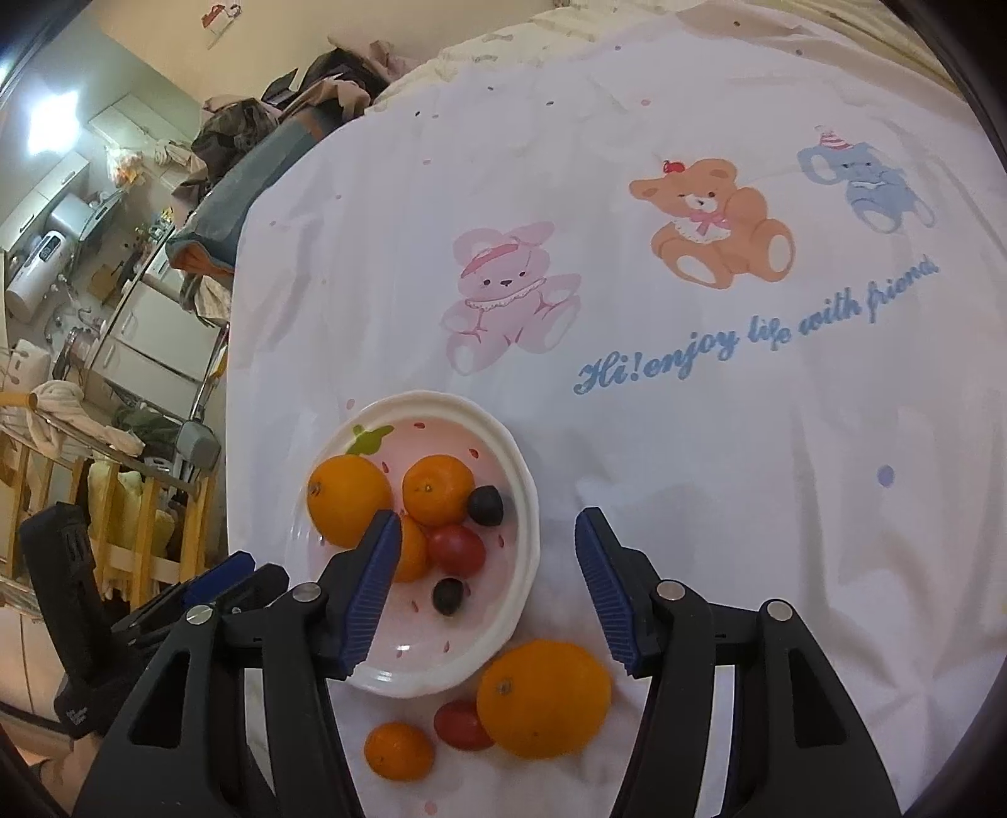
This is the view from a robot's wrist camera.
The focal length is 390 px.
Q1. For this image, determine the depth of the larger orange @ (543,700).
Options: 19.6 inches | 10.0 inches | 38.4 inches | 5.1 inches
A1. 5.1 inches

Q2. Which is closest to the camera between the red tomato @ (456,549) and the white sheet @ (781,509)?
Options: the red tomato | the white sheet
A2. the white sheet

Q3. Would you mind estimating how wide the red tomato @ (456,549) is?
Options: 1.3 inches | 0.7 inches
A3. 1.3 inches

